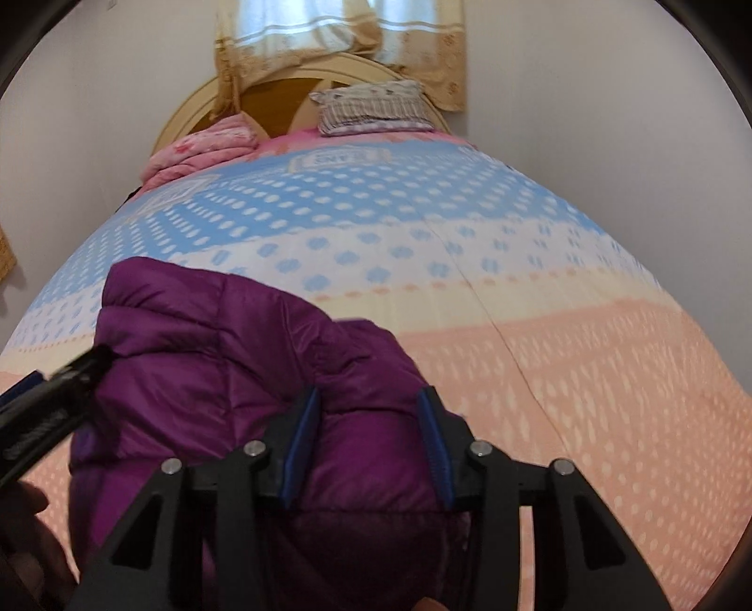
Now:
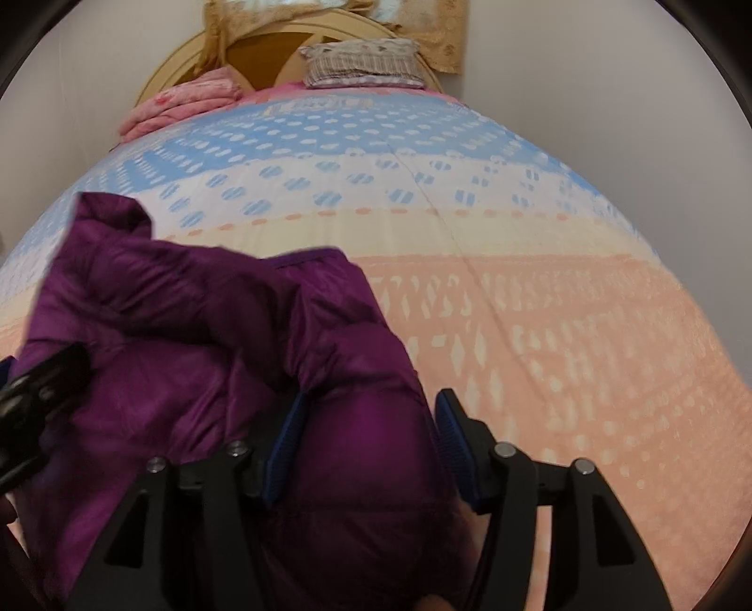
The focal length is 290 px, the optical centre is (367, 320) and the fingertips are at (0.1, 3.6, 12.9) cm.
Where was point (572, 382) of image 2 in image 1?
[578, 416]
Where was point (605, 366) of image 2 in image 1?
[605, 401]
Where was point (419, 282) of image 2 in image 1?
[462, 350]
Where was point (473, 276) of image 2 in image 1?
[502, 341]
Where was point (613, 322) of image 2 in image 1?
[613, 363]
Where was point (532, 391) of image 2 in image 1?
[549, 426]
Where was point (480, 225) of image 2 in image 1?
[503, 292]
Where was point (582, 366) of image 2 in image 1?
[586, 403]
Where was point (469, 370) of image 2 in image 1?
[504, 415]
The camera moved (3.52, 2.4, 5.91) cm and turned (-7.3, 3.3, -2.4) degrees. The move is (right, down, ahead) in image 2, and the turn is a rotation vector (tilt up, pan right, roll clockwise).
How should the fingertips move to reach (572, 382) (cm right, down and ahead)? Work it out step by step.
Match in image 1: (578, 416)
Lens distortion: too large to triangulate
Estimated depth ≈ 13.8 cm
Right of the camera ≈ 12.2 cm
Down from the camera ≈ 3.7 cm
From the fingertips = (right, down, depth) − fingertips = (12.2, 3.7, 13.8) − (0.1, 3.6, 12.9) = (12.1, 0.1, 0.9) cm
Between the fingers? no
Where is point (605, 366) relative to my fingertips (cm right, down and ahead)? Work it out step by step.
Match in image 1: (605, 401)
Lens distortion: too large to triangulate
Estimated depth ≈ 14.2 cm
Right of the camera ≈ 15.8 cm
Down from the camera ≈ 3.0 cm
From the fingertips = (right, down, depth) − fingertips = (15.8, 3.0, 14.2) − (0.1, 3.6, 12.9) = (15.7, -0.6, 1.3) cm
Between the fingers? no
